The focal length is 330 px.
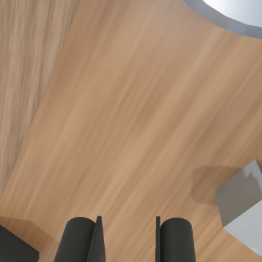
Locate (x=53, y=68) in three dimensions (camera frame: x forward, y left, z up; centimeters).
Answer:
(14.5, 3.2, 2.6)

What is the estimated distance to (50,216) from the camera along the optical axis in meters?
0.186

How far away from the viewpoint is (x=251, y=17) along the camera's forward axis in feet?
0.310

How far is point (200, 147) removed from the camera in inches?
6.16

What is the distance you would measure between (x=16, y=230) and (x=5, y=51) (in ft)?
0.337

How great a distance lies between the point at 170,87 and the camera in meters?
0.144

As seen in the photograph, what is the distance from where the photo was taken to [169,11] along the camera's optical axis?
0.129 m

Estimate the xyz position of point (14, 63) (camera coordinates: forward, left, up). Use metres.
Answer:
(0.147, 0.049, 0.029)

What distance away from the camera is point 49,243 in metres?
0.196

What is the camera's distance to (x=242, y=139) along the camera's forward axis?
0.500 ft

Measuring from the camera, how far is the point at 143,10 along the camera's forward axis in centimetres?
13.0

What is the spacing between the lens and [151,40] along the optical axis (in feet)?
0.444

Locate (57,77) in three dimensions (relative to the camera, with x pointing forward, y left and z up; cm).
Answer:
(14.7, 3.1, 2.3)
